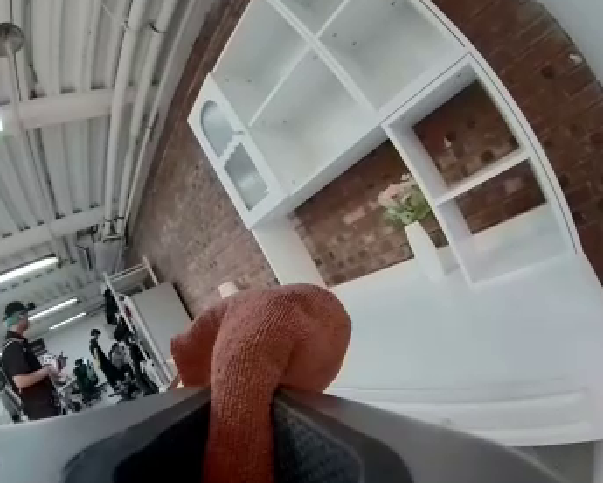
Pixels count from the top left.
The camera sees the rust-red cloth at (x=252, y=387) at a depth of 9.0 cm.
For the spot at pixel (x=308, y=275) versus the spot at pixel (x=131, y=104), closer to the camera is the spot at pixel (x=308, y=275).
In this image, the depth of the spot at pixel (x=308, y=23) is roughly 73.6 cm.
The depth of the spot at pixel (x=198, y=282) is 245.9 cm.
